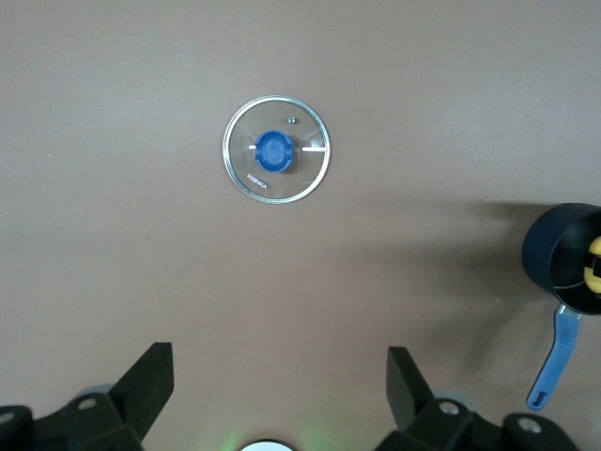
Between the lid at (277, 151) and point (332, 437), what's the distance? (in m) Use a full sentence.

The lid at (277, 151) and point (332, 437) are 0.560 meters apart.

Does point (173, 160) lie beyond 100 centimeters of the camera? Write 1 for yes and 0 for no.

0

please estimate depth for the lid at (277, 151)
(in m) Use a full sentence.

The lid at (277, 151) appears at a camera distance of 0.537 meters.

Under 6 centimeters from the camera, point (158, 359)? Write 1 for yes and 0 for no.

0

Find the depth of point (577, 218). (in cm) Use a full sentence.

The estimated depth of point (577, 218) from the camera is 54.2 centimeters.

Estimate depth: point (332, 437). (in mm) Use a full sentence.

From the lens, point (332, 437) is about 711 millimeters away.

